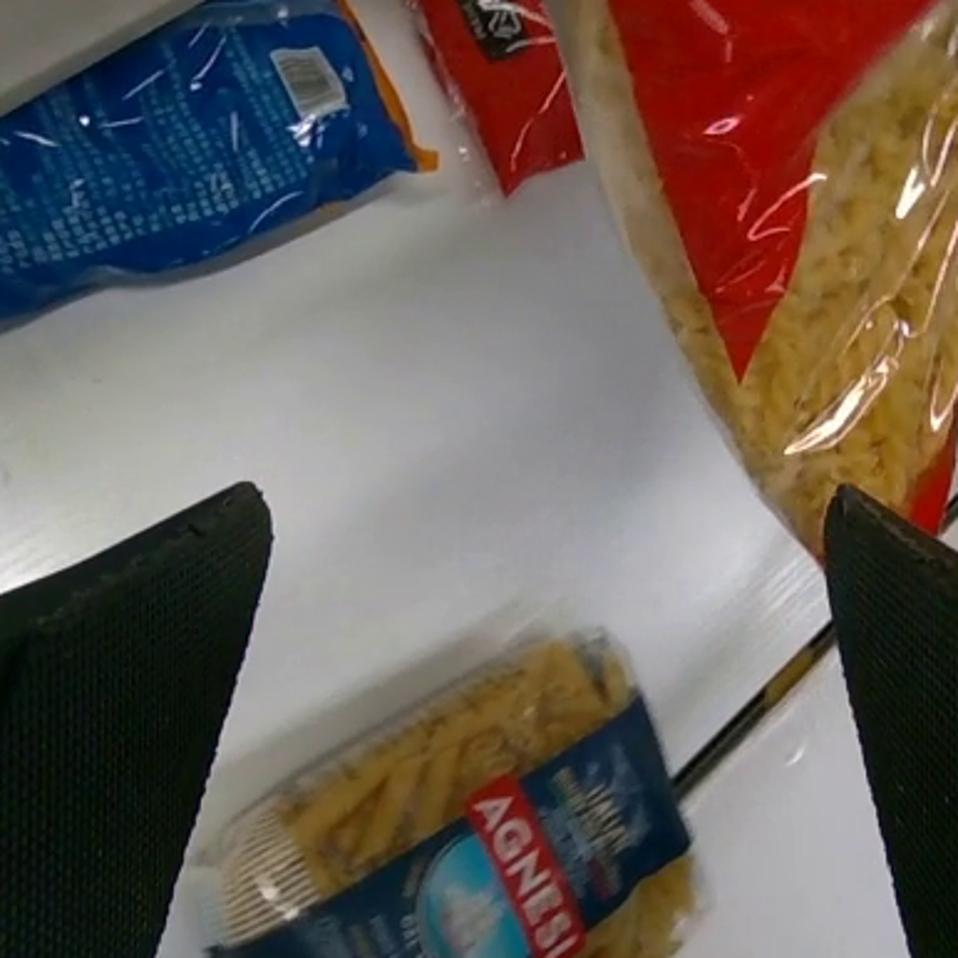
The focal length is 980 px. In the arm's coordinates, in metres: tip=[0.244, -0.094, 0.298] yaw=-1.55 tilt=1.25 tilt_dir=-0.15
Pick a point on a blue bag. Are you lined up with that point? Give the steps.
Blue bag: at (130, 157)
Where the gripper would land if lowered straight down: (246, 633)
Error right in the picture ≈ -0.071 m
Error up in the picture ≈ 0.176 m
Picture right, in the arm's axes = (cos(yaw), sin(yaw)) = (cos(-1.55), sin(-1.55)) = (0.021, -1.000)
Picture up, in the arm's axes = (-sin(yaw), cos(yaw)) = (1.000, 0.021)
Move = error right · picture right + error up · picture up = -0.071 · (0.021, -1.000) + 0.176 · (1.000, 0.021) = (0.175, 0.075) m
Goal = tip + move = (0.244, -0.094) + (0.175, 0.075) = (0.419, -0.019) m
Length of the move = √(0.175² + 0.075²) = 0.190 m
Lined up (within 0.02 m)? 0.190 ≥ 0.02, so no
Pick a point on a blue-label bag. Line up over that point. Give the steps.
Blue-label bag: at (455, 852)
Where the gripper would land if lowered straight down: (246, 633)
Error right in the picture ≈ 0.070 m
Error up in the picture ≈ -0.077 m
Picture right, in the arm's axes = (cos(yaw), sin(yaw)) = (cos(-1.55), sin(-1.55)) = (0.021, -1.000)
Picture up, in the arm's axes = (-sin(yaw), cos(yaw)) = (1.000, 0.021)
Move = error right · picture right + error up · picture up = 0.070 · (0.021, -1.000) + (-0.077) · (1.000, 0.021) = (-0.076, -0.072) m
Goal = tip + move = (0.244, -0.094) + (-0.076, -0.072) = (0.168, -0.166) m
Length of the move = √((-0.076)² + (-0.072)²) = 0.105 m
Lined up before moving (within 0.02 m)? 0.105 ≥ 0.02, so no
